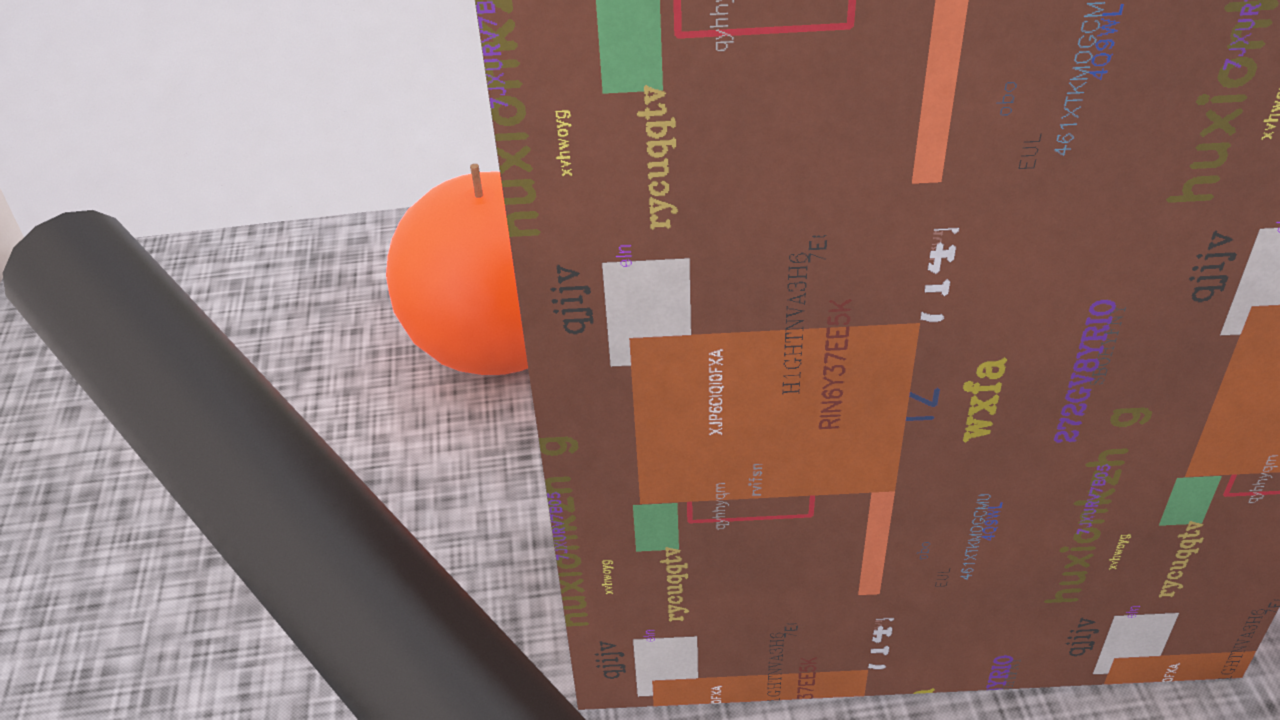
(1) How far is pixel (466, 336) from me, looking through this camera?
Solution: 0.346 metres
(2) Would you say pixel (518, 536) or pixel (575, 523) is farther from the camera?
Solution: pixel (518, 536)
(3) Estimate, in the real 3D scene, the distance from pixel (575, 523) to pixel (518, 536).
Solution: 0.091 metres
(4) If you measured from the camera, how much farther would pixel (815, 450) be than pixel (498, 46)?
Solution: 0.059 metres
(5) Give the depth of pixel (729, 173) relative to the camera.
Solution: 0.188 metres
